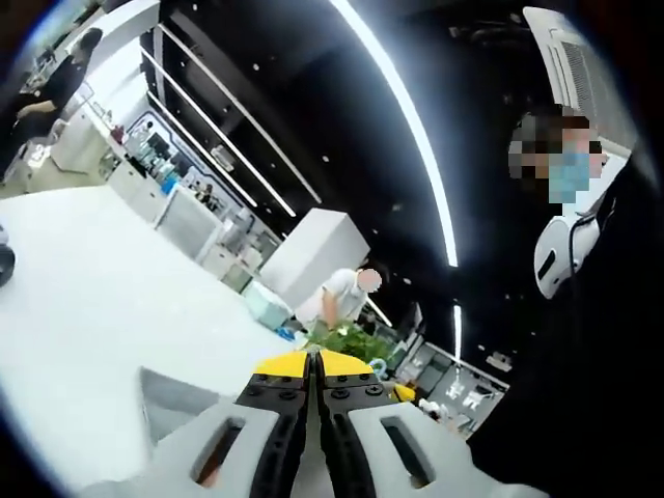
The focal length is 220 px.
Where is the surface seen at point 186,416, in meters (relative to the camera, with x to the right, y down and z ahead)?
(-0.171, 0.208, 0.178)

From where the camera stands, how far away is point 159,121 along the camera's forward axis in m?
4.231

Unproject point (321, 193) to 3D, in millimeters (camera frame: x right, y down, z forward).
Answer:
(-10, -1084, 3995)

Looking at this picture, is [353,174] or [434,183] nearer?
[434,183]

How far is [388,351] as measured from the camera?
919mm

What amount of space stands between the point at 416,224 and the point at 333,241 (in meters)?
1.478

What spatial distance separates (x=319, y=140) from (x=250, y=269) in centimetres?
213.8

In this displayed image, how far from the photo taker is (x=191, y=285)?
66.7 cm

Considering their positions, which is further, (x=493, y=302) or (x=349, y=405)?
(x=493, y=302)

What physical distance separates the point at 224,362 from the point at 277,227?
5.653 m

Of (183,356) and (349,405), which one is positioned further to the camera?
(183,356)

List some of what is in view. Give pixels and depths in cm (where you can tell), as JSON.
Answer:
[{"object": "white table", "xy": [94, 302]}, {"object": "green plant", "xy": [342, 337], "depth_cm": 94.0}, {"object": "grey towel", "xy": [171, 399], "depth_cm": 18.4}, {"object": "white shirt", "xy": [337, 297]}]

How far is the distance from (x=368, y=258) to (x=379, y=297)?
1060 mm

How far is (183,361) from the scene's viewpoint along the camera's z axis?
29.0 cm

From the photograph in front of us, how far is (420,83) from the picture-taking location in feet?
4.246

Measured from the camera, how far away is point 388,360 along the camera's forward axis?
35.79 inches

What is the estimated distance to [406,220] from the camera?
304.3cm

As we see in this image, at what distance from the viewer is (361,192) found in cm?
321.8
